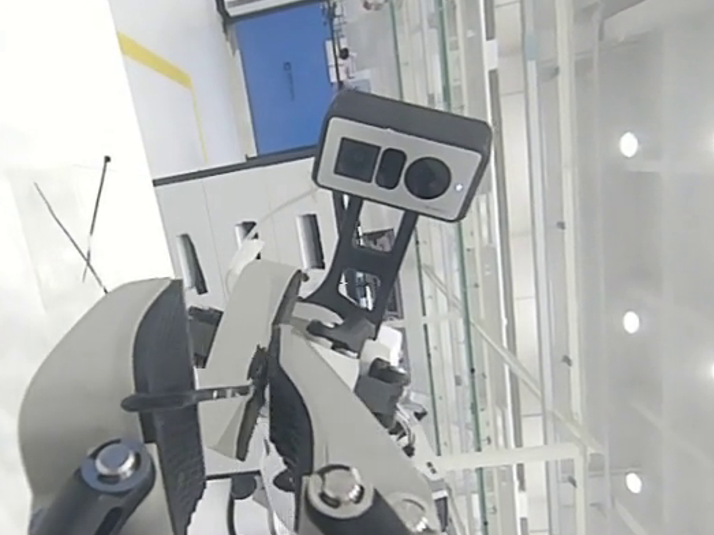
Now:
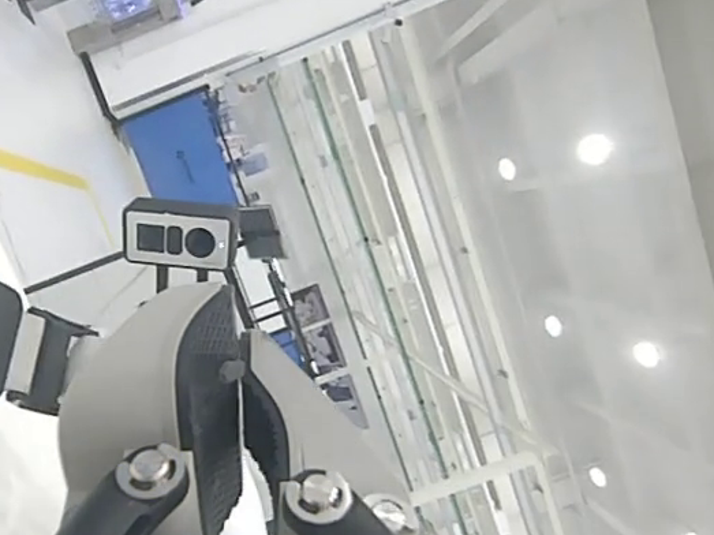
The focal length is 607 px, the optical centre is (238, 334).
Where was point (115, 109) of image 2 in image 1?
[230, 5]
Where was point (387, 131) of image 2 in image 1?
[508, 79]
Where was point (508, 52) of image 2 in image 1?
[672, 14]
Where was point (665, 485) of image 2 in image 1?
[707, 506]
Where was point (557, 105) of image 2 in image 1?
[711, 85]
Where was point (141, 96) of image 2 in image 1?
out of view
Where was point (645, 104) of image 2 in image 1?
out of view
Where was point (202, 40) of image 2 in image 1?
out of view
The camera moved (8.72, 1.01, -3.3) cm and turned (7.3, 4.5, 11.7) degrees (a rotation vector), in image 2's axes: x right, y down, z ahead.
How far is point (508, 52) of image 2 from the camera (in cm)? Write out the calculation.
Match in image 1: (672, 14)
Lens distortion: small
Corrected for the turn = (672, 14) rotated by (-7.3, -4.5, -11.7) degrees = (523, 52)
Parallax in x = 523 - 508 = 15 px
Pixels from centre = 523 - 238 = 285 px
Depth = (focal length · move right - pixels from centre · move ahead) / parallax = (607 · 8.72 - 285 · (-3.3)) / 15 = (5293.04 - (-940.5)) / 15 = 6233.54 / 15 = 415.6 cm
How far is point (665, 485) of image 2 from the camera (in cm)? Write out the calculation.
Match in image 1: (707, 506)
Lens distortion: small
Corrected for the turn = (707, 506) rotated by (-7.3, -4.5, -11.7) degrees = (681, 486)
Parallax in x = 681 - 665 = 16 px
Pixels from centre = 681 - 238 = 443 px
Depth = (focal length · move right - pixels from centre · move ahead) / parallax = (607 · 8.72 - 443 · (-3.3)) / 16 = (5293.04 - (-1461.9)) / 16 = 6754.94 / 16 = 422.2 cm
